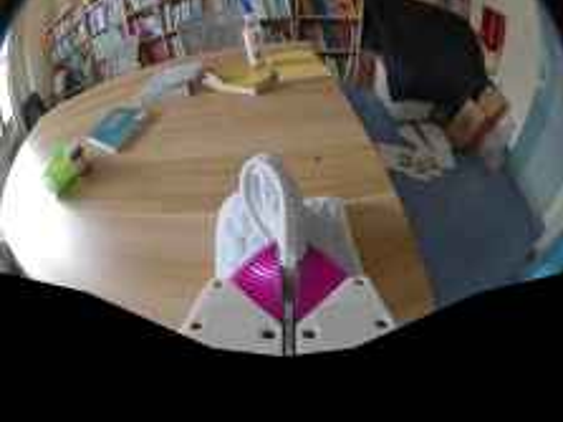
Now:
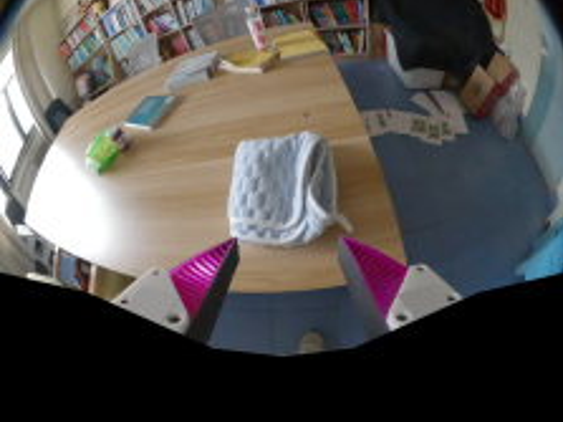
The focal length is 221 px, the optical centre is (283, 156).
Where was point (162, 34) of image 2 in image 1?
[144, 38]
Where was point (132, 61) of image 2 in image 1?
[109, 64]
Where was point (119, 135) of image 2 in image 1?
[79, 154]
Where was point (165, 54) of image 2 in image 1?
[143, 60]
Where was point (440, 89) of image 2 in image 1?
[427, 122]
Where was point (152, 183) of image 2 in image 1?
[114, 230]
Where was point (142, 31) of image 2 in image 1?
[124, 32]
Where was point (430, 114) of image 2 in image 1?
[417, 149]
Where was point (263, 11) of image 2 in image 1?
hidden
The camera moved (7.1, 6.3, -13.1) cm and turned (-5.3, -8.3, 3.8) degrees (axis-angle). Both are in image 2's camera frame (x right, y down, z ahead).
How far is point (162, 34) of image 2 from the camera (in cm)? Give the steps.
In image 1: (144, 38)
Lens distortion: too large to triangulate
Estimated depth ~ 180.5 cm
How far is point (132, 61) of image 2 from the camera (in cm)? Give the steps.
In image 1: (109, 64)
Lens distortion: too large to triangulate
Estimated depth ~ 188.6 cm
